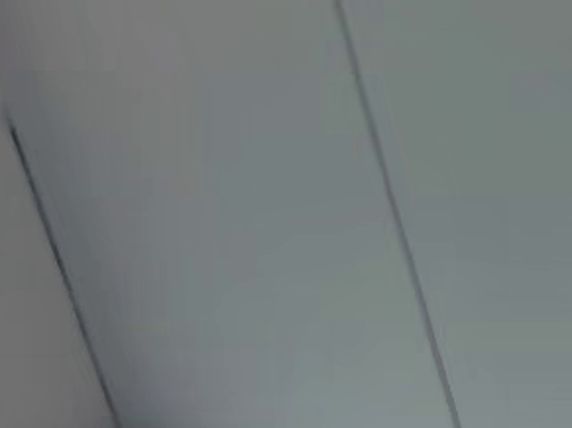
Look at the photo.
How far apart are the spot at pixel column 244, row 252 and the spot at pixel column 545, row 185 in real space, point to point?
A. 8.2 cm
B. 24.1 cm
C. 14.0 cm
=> B. 24.1 cm
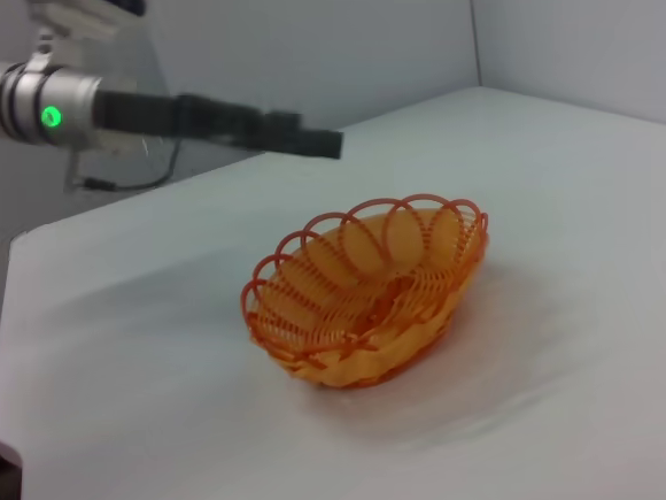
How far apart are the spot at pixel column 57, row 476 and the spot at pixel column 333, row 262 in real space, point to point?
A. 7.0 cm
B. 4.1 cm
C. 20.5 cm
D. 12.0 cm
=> C. 20.5 cm
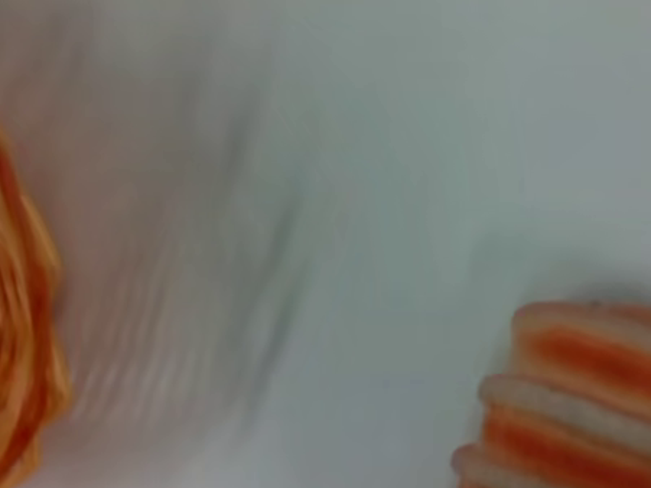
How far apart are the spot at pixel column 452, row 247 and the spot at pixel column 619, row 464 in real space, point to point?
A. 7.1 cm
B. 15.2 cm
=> A. 7.1 cm
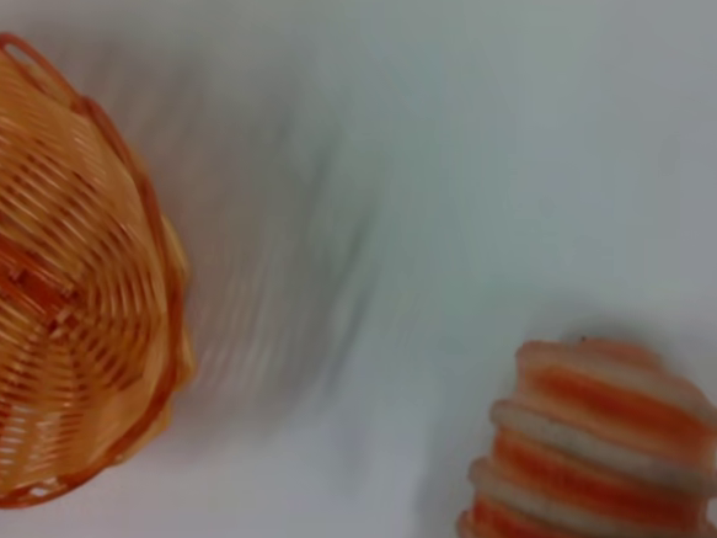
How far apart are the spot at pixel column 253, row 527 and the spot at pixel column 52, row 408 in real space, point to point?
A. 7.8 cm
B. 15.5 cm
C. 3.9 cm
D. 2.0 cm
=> A. 7.8 cm
